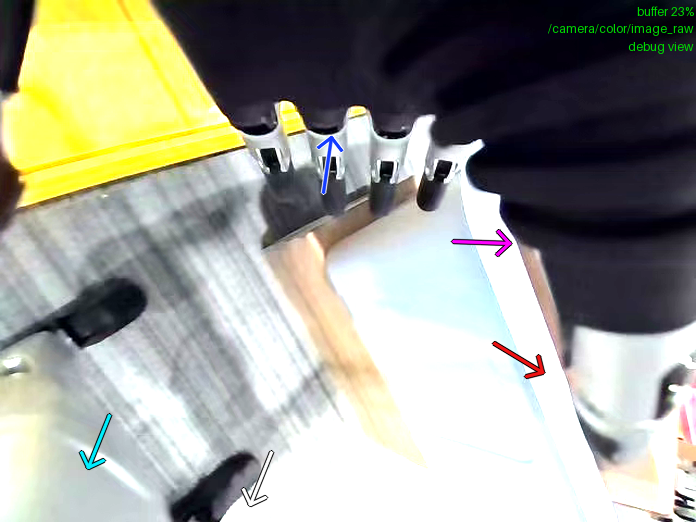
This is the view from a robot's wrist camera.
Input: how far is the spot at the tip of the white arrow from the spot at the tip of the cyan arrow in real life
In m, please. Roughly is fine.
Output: 0.48
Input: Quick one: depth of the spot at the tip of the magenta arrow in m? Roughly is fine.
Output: 0.31
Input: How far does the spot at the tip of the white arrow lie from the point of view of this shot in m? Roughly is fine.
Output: 0.59
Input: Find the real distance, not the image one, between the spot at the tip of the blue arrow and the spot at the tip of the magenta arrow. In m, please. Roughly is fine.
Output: 0.22
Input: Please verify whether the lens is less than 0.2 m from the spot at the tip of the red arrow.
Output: no
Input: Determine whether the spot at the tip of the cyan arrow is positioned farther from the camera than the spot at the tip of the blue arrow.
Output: yes
